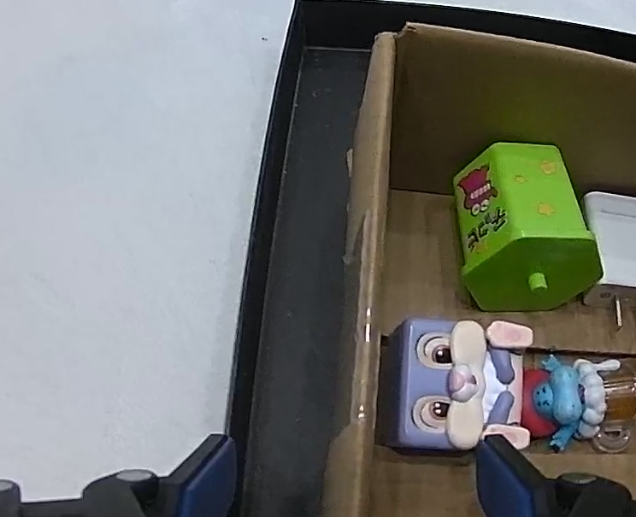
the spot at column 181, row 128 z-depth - 0.311 m
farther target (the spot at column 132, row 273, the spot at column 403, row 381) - The spot at column 132, row 273
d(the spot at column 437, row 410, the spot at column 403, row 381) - 0.015 m
